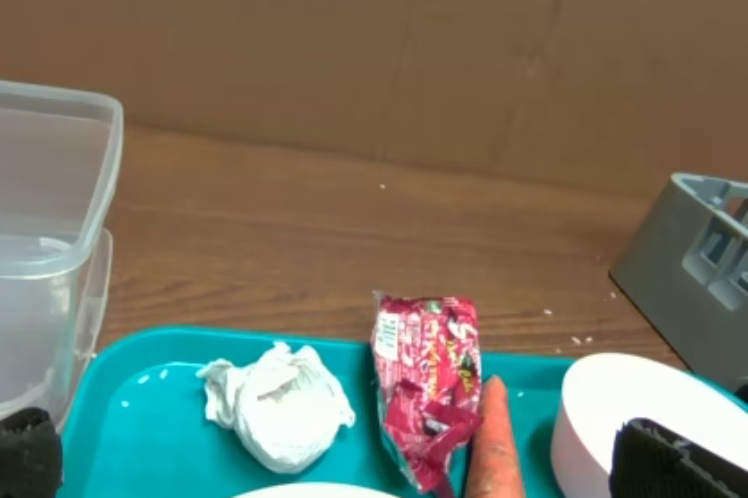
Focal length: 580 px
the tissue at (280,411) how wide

0.058 m

